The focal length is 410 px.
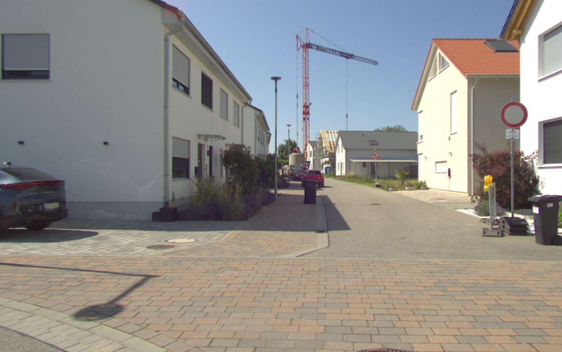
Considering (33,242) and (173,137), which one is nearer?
(33,242)

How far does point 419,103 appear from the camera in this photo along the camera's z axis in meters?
28.6

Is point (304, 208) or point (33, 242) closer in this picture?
point (33, 242)

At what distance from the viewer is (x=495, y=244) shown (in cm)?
786

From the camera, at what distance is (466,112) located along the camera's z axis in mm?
20005

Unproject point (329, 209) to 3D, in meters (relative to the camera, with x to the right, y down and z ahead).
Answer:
(1.96, 1.29, 16.53)

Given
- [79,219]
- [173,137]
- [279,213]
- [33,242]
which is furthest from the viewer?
[279,213]

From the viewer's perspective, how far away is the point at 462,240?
27.2ft

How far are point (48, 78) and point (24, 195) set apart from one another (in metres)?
4.84

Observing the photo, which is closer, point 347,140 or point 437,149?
point 437,149

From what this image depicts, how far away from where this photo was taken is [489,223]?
1065cm

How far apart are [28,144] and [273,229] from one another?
25.2ft

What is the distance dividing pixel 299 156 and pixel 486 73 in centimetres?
5723

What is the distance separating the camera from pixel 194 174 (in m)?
15.5

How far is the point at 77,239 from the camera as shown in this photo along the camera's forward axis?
8731 millimetres

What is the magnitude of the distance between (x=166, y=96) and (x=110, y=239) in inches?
189

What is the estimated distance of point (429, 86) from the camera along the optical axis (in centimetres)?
2620

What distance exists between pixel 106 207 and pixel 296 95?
66904 millimetres

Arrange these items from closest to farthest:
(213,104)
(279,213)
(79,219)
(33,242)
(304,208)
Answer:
(33,242)
(79,219)
(279,213)
(304,208)
(213,104)

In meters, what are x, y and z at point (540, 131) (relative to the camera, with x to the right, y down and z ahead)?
(8.74, -1.44, 13.45)

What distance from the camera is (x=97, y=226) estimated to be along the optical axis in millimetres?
11005

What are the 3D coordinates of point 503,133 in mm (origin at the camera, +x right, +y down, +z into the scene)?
(10911, -2044, 19693)

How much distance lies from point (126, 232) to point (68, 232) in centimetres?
133
